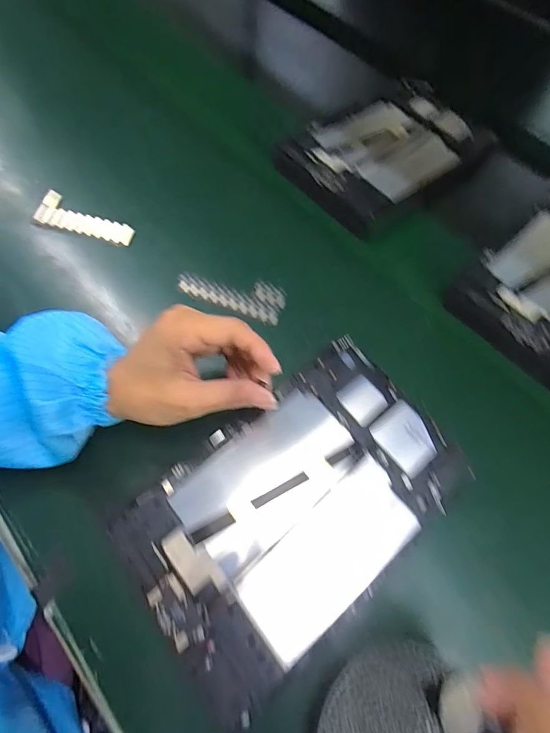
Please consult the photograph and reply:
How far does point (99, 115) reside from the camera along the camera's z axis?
83.7 centimetres

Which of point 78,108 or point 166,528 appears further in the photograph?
point 78,108

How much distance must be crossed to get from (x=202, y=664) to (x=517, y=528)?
24.8 cm

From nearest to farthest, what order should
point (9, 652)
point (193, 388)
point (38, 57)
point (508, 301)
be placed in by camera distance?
point (193, 388) → point (9, 652) → point (508, 301) → point (38, 57)

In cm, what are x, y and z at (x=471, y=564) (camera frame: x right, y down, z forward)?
(15.1, 15.2, 29.2)

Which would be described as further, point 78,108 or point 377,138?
point 78,108

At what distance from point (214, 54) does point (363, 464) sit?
0.79m

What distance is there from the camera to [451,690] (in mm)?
200

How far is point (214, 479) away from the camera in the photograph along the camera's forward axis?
0.28 m

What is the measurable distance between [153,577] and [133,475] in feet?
0.24

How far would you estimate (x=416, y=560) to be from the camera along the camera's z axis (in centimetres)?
30.3

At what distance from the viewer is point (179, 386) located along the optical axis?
0.789ft

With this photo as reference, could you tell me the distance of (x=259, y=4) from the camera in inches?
25.42

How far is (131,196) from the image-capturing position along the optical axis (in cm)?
101.6

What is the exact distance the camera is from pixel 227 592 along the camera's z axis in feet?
0.82

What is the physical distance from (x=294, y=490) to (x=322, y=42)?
0.80m

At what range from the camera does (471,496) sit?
0.32 m

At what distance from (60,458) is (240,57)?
0.77m

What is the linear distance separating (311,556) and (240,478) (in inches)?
2.88

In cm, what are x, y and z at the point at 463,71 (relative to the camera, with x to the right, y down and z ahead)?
(41.4, -64.6, 83.3)

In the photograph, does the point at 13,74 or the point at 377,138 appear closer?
the point at 377,138

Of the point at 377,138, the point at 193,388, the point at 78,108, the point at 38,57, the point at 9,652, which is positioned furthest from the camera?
the point at 78,108

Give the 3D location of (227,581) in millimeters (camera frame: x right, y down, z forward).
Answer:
(-31, 143, 252)
